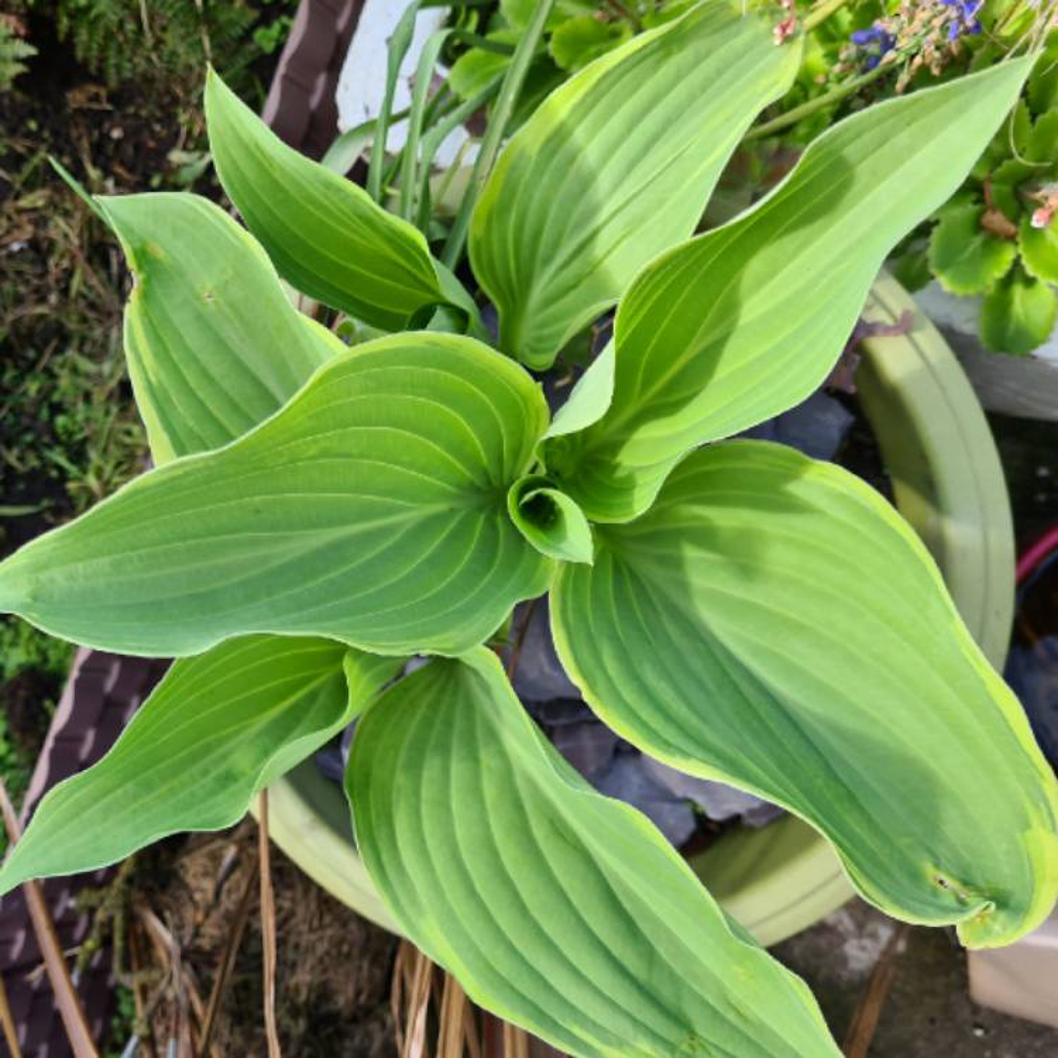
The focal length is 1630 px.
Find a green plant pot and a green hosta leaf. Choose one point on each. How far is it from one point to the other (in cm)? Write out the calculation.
Green plant pot: at (947, 524), depth ~ 83.1 cm
Green hosta leaf: at (770, 289), depth ~ 67.6 cm
Offset in the image plane ~ 14.9 cm
Depth offset = 83.1 - 67.6 = 15.5 cm
Straight-line distance = sqrt(offset in the image plane**2 + depth offset**2) = sqrt(14.9**2 + 15.5**2) = 21.5 cm
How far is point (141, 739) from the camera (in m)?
0.711
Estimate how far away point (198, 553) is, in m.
0.631
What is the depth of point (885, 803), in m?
0.682
